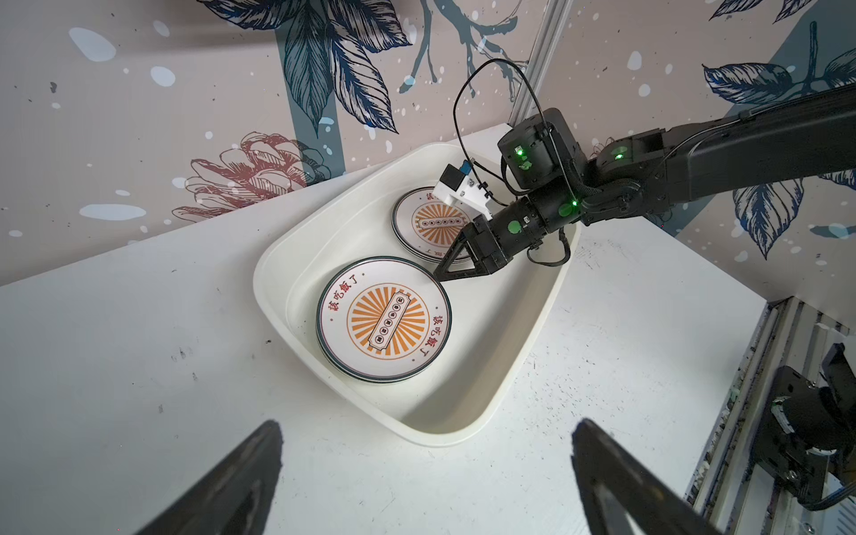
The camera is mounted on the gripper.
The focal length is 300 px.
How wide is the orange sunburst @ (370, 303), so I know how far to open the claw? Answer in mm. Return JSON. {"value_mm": 109}
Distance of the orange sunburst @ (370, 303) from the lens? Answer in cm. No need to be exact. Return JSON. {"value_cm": 43}
